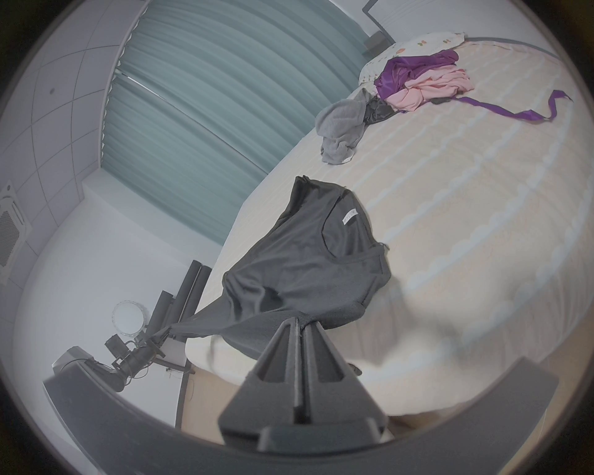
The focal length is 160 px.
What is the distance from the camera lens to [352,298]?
18.0cm

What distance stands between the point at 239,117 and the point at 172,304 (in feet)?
8.008

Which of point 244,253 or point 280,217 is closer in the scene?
point 280,217

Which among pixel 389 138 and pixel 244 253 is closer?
pixel 389 138

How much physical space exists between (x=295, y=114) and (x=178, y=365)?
3.444 m

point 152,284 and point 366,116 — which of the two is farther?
point 152,284

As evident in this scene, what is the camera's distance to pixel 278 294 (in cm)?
30.0

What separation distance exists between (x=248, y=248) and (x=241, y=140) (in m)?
1.399

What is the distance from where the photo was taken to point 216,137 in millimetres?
1432

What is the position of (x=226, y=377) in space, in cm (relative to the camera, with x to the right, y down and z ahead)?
(-18.6, 37.3, 32.1)

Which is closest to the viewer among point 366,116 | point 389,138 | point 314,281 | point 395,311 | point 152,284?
point 395,311

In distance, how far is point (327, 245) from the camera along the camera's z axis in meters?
0.282

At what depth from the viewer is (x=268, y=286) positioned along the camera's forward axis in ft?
1.136

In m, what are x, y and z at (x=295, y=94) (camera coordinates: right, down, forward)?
(-0.011, -1.299, 1.158)

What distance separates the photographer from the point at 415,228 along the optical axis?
0.581ft

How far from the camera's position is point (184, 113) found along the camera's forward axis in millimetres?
1198

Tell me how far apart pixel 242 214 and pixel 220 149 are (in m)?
0.915

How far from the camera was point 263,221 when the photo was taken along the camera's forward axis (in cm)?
69.3

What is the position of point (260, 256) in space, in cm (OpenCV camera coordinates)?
(-11.0, 5.7, 48.2)

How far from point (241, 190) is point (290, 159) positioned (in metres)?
1.122

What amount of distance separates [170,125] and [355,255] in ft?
7.273

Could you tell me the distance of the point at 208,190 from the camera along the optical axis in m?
1.926

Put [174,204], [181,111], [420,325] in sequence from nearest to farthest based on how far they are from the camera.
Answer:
[420,325], [181,111], [174,204]
